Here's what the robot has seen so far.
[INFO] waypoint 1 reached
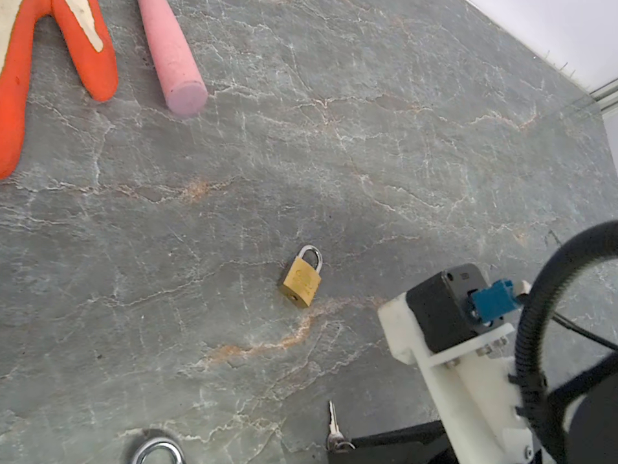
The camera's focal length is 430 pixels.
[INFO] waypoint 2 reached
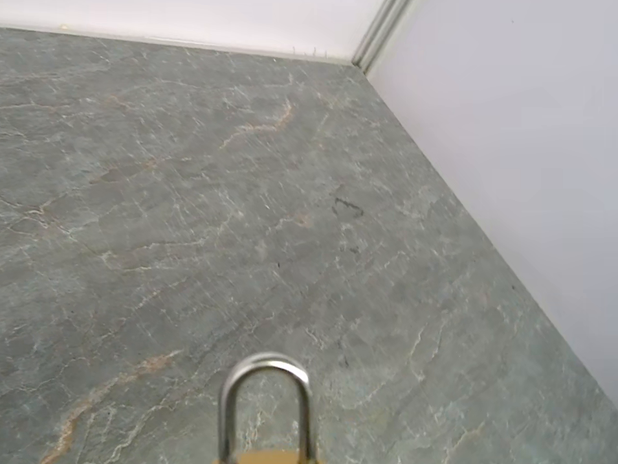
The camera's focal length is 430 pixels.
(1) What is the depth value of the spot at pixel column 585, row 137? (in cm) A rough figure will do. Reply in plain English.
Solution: Maybe 62 centimeters.
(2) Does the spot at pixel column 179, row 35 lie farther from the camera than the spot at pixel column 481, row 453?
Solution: yes
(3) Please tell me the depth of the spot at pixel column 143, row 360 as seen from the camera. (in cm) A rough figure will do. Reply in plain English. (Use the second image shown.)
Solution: 32 centimeters.
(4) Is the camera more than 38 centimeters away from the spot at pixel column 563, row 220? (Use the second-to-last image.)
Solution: yes
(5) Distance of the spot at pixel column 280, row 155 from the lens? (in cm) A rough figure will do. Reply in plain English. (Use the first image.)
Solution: Around 34 centimeters.
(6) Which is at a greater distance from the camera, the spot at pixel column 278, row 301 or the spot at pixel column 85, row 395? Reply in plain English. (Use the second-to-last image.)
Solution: I think the spot at pixel column 278, row 301.
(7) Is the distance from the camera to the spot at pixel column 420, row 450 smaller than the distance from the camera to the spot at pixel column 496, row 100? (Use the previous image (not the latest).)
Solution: yes
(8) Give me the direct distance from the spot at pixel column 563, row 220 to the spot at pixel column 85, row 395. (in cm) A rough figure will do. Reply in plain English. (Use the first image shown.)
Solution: roughly 58 centimeters
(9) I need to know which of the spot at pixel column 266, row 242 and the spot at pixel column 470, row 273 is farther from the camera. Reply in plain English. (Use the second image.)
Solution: The spot at pixel column 470, row 273, by depth.
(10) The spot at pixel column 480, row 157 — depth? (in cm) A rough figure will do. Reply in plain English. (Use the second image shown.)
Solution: Its depth is about 71 centimeters.
